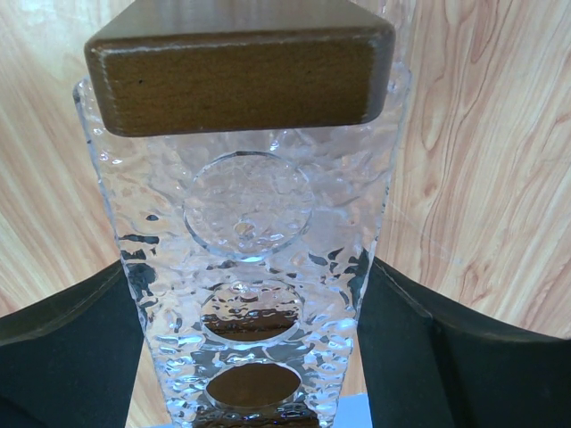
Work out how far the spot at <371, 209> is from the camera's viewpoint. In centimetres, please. 10.1cm
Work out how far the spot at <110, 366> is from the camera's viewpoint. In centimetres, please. 10.0cm
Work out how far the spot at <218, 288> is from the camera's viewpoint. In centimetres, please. 10.6cm
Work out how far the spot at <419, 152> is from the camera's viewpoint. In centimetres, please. 23.7cm
